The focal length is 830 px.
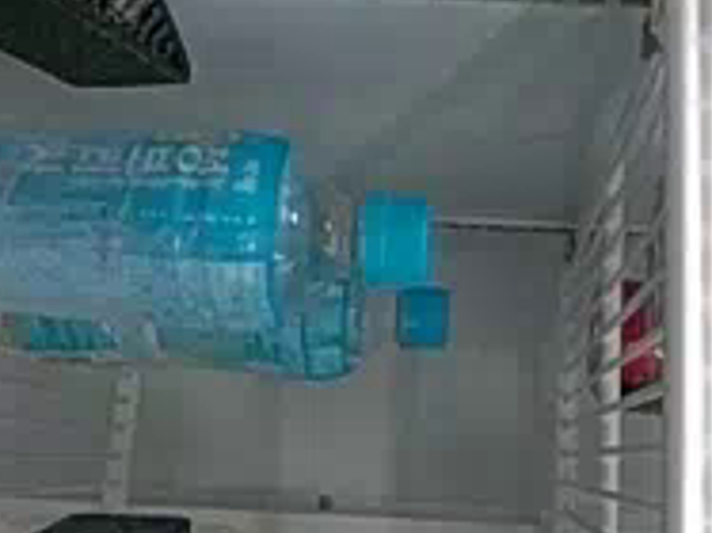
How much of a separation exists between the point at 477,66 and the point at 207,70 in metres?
0.111

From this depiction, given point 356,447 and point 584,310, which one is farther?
point 356,447

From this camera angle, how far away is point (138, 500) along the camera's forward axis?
56.3 cm

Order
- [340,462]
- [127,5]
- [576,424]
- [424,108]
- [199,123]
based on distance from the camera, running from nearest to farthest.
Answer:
[127,5] < [424,108] < [199,123] < [576,424] < [340,462]

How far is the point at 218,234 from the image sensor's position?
0.837 ft

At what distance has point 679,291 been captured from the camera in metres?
0.190

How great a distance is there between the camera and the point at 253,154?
25.8cm

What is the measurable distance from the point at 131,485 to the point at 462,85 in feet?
1.192

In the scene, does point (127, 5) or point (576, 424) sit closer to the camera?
point (127, 5)

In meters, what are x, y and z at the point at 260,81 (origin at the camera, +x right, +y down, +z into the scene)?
(-0.038, -0.077, 0.359)

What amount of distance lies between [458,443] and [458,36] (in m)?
0.315

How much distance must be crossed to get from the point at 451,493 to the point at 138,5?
43.0cm

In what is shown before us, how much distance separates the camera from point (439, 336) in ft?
1.291

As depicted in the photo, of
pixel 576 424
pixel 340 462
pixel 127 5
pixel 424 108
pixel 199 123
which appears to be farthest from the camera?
pixel 340 462

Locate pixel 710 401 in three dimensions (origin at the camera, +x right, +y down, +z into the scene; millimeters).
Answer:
(83, 32, 183)

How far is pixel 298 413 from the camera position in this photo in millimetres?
563

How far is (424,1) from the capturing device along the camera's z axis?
28.1 cm

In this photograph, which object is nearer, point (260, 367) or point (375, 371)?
point (260, 367)

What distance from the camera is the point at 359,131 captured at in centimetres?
40.4

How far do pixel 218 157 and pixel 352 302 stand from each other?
0.143m

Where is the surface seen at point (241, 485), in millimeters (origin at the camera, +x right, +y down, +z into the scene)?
(-73, 146, 561)

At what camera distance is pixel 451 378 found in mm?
551

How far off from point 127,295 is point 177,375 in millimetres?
317
